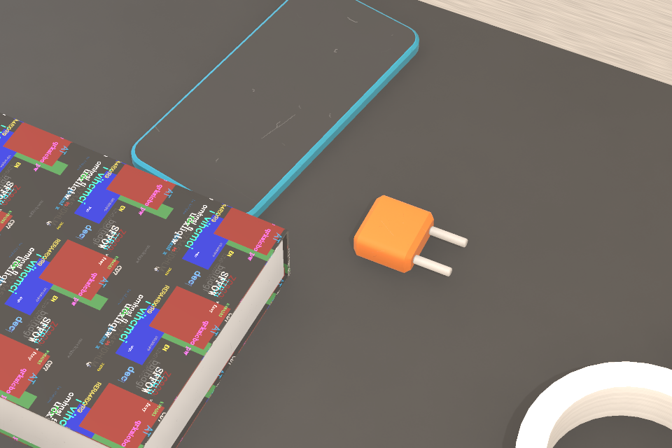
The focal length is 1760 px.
Can you estimate how far the charger at (400, 236) is from the phone at (276, 101)?
[A] 63 millimeters
[B] 109 millimeters
[B] 109 millimeters

How long would a straight line from pixel (120, 361) to pixel (557, 401) be?
[A] 191 millimeters
[B] 277 millimeters
[C] 401 millimeters
[D] 580 millimeters
[A] 191 millimeters

Estimate the distance from the camera to the phone at (276, 101).
[A] 895 millimeters
[B] 424 millimeters
[A] 895 millimeters

